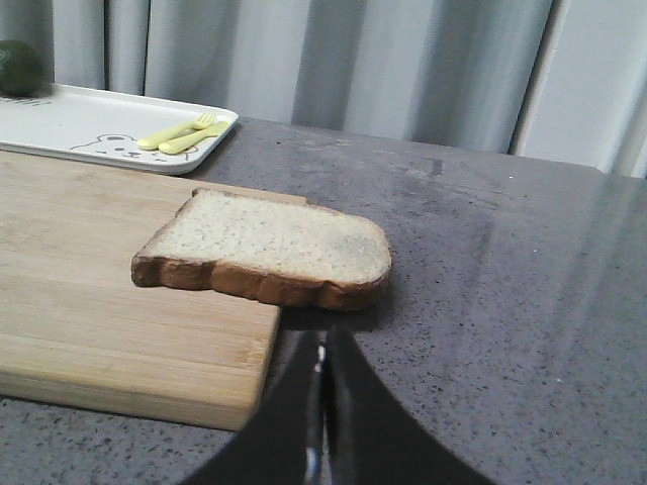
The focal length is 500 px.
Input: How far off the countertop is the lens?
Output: 6.5 in
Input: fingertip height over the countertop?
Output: 3.5 in
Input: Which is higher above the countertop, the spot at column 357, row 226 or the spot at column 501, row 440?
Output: the spot at column 357, row 226
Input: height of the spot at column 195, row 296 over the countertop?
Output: 0.6 in
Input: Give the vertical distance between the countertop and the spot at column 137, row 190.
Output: 0.7 in
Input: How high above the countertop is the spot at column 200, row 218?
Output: 1.3 in
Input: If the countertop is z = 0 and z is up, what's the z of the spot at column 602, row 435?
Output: 0.0 in
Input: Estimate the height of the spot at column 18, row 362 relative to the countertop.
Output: 0.6 in
